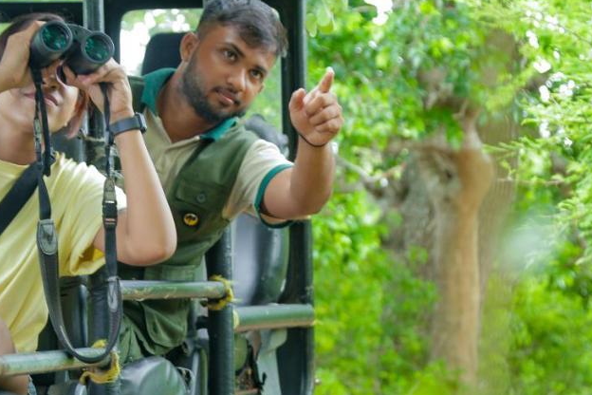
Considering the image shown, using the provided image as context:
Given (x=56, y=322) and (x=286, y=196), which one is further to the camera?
(x=286, y=196)

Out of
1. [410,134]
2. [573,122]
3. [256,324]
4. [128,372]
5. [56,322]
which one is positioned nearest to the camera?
[56,322]

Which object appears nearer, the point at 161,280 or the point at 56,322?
the point at 56,322

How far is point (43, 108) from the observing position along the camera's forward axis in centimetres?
282

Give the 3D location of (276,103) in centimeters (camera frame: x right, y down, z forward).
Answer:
(-8, -37, 604)

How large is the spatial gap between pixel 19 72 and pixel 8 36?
16.7 inches

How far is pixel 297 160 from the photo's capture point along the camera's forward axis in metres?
3.75

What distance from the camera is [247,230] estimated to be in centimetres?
455

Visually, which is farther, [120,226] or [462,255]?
[462,255]

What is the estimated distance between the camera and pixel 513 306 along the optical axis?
11.4 m

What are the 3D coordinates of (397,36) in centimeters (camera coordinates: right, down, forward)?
(64, -102, 971)

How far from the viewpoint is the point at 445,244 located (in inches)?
462

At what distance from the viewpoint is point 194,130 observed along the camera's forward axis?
13.3 ft

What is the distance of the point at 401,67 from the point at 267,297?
5762 mm

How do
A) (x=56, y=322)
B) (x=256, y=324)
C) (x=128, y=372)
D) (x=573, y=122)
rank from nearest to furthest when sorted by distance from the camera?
(x=56, y=322)
(x=128, y=372)
(x=256, y=324)
(x=573, y=122)

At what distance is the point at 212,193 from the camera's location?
153 inches

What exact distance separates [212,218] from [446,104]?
7.04 metres

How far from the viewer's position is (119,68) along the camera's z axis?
2.97m

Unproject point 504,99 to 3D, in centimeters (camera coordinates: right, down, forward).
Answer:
(119, -56, 873)

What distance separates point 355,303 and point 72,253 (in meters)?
7.87

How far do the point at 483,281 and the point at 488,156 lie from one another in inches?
44.4

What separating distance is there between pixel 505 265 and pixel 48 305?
8.72m

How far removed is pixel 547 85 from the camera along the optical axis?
7.53 meters
